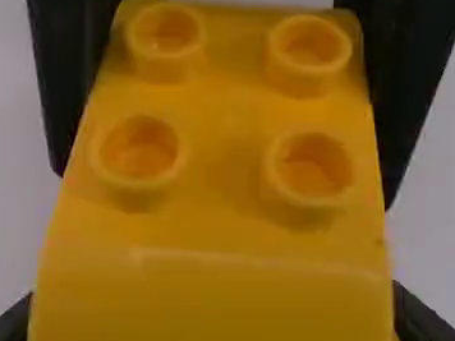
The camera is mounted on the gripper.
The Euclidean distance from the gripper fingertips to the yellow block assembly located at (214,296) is 0.05 meters.
